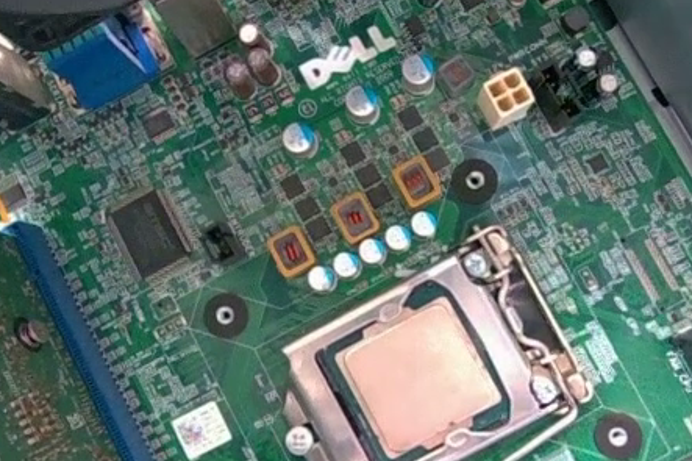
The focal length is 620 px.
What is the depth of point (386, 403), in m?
0.15
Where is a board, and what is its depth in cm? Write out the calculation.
Pixel: (630, 258)
Opposite edges: (130, 405), (648, 102)
Apparent span = sqrt((648 - 130)^2 + (405 - 102)^2) = 600 px
True span ≈ 15.9 cm
Distance from the camera = focal length * true span / apparent span = 620 * 15.9 / 600 = 16.4 cm
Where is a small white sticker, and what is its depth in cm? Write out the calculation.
Pixel: (200, 430)
Opposite edges: (179, 442), (224, 419)
Apparent span = sqrt((224 - 179)^2 + (442 - 419)^2) = 51 px
True span ≈ 1.3 cm
Distance from the camera = focal length * true span / apparent span = 620 * 1.3 / 51 = 15.8 cm
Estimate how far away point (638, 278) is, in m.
0.16
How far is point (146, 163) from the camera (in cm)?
16.9
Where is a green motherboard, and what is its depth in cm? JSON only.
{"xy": [189, 164], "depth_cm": 16.8}
